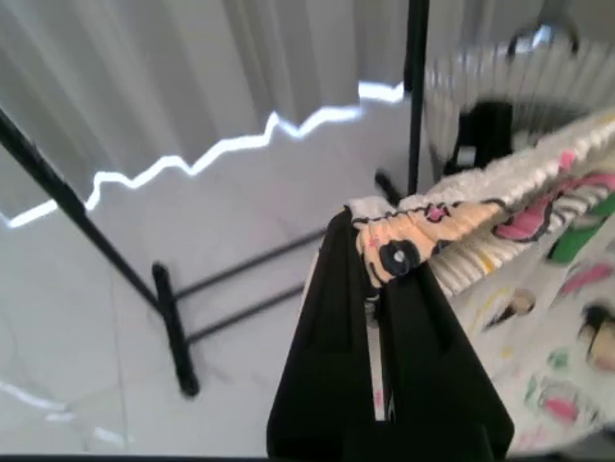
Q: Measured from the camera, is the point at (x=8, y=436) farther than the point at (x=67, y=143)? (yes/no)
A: No
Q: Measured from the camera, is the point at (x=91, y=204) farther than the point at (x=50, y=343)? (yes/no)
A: Yes
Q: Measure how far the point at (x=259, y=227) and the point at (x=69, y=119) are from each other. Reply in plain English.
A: Taking depth into account, the point at (x=259, y=227) and the point at (x=69, y=119) are 57.2cm apart.
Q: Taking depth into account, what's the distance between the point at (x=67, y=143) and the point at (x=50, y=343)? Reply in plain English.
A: The distance separating the point at (x=67, y=143) and the point at (x=50, y=343) is roughly 53.1cm.
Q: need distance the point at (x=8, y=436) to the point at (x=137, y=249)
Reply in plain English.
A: The point at (x=137, y=249) lies at a distance from the point at (x=8, y=436) of about 53.2cm.
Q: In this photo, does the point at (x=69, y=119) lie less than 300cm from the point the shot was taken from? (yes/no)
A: Yes
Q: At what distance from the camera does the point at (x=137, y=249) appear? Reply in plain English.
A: Relative to the camera, the point at (x=137, y=249) sits at a depth of 126.7cm.
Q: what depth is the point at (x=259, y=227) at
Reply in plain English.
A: From the viewpoint of this photo, the point at (x=259, y=227) is 127.6cm away.
